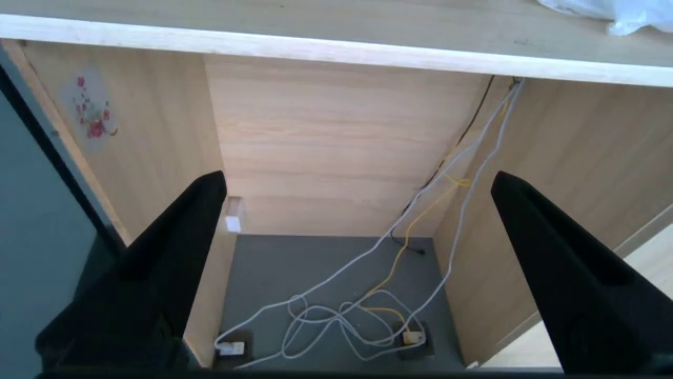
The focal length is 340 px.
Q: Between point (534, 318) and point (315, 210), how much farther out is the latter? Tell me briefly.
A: Estimated 15.6 inches.
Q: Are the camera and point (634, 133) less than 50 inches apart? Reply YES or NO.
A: YES.
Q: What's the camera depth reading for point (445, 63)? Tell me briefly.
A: Depth: 11.3 inches.
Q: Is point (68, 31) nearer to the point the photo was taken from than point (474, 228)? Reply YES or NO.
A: YES.
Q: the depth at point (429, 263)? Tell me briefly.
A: Somewhere near 48.7 inches.
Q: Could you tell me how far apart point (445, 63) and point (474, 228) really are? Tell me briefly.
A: roughly 32.1 inches
